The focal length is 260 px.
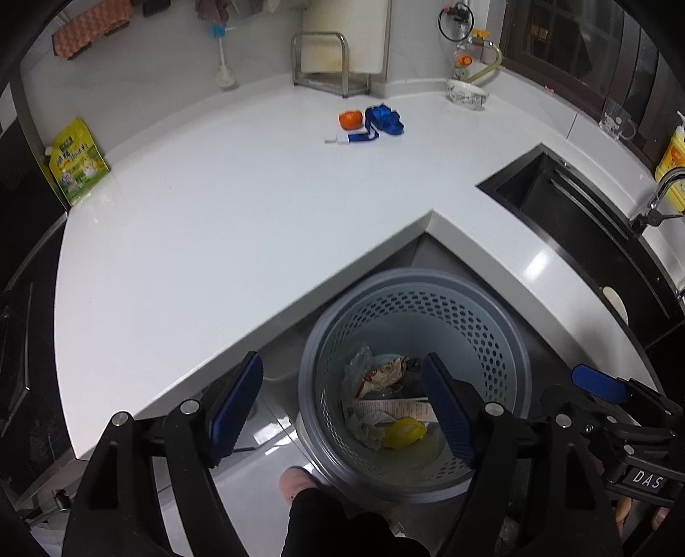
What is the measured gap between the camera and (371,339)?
422 mm

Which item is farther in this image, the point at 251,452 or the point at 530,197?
the point at 251,452

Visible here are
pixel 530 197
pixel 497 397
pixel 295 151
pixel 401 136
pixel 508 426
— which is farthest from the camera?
pixel 530 197

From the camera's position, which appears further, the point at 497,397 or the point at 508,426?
the point at 497,397

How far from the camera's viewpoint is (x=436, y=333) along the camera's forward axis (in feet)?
1.28

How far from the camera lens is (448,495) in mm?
179

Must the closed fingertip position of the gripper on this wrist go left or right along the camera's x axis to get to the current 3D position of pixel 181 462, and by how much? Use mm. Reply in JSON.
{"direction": "left", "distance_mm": 42}

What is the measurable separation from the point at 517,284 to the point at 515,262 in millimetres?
25

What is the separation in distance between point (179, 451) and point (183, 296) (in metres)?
0.19

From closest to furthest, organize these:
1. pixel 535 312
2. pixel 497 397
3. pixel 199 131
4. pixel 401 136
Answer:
pixel 535 312 < pixel 497 397 < pixel 401 136 < pixel 199 131

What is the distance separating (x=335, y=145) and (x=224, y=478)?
107.2 centimetres

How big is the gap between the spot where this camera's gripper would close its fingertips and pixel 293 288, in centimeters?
10.2

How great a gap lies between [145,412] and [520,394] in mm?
384

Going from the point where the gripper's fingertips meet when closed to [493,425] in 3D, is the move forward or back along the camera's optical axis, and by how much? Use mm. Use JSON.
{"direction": "back", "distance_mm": 66}

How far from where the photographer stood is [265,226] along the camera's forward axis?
0.26 metres

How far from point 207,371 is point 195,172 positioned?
0.30 metres

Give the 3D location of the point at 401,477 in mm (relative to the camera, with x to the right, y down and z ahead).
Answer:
(65, 210, 230)

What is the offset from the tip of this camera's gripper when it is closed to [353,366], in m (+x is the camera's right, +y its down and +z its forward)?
(0.018, 0.095, 0.287)

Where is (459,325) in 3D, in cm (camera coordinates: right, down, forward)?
(16.8, 5.5, 34.7)

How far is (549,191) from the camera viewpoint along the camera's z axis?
1.547 ft

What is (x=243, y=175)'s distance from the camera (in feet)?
1.01

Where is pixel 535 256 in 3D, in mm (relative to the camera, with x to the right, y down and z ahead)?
(224, -36, 244)

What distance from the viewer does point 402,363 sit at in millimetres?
454

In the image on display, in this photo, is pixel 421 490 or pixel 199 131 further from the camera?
pixel 199 131

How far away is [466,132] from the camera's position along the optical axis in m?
0.41

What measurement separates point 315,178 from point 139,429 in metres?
0.30

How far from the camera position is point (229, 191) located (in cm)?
29.0
